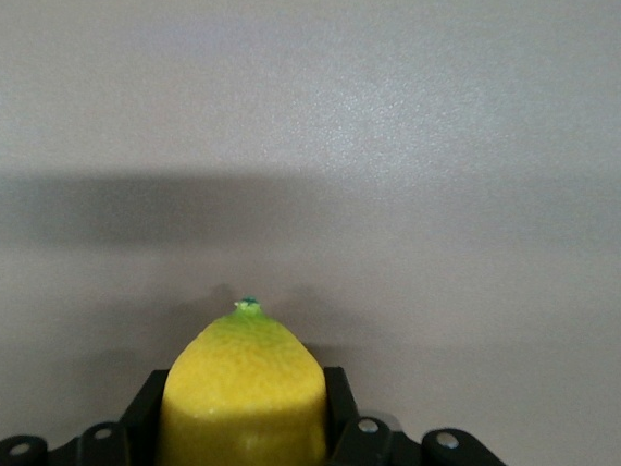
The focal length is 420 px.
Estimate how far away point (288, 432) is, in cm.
12.1
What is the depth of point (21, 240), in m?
0.167
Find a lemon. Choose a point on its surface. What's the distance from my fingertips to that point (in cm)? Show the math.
Where the fingertips would meet: at (247, 386), depth ≈ 16.4 cm
Lemon: at (243, 416), depth ≈ 12.0 cm
Forward = object depth − fingertip depth = 12.0 − 16.4 = -4.4 cm
Right of the fingertips ≈ 0.2 cm
Down from the fingertips ≈ -0.7 cm
Straight-line distance = √(forward² + right² + down²) = √((-4.4)² + 0.2² + (-0.7)²) = 4.5 cm
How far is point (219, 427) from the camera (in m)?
0.119
